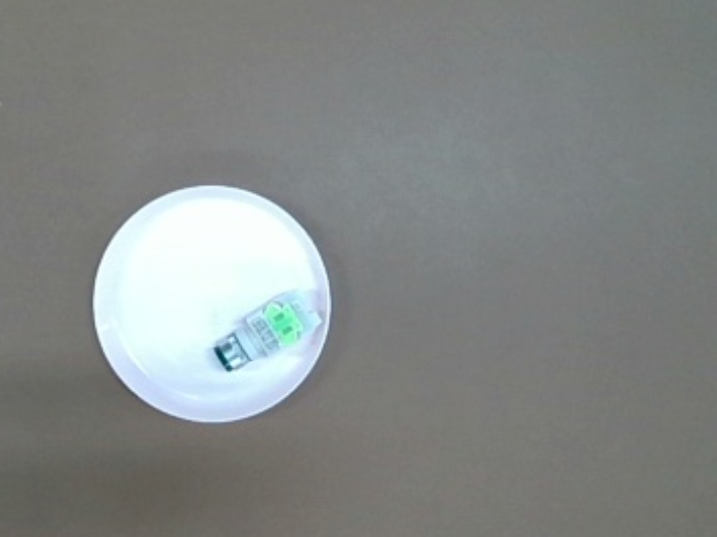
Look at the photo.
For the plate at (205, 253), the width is 18.4 cm.
